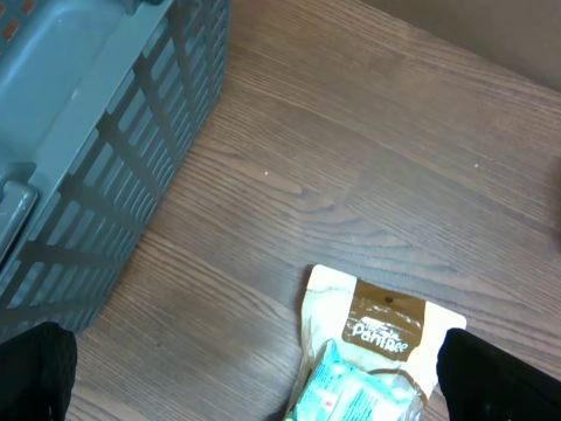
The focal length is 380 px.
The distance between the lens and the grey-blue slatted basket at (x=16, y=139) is 39.6 centimetres.
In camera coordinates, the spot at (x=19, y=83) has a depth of 40.8 centimetres.
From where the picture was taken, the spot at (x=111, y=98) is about 18.4 centimetres away.
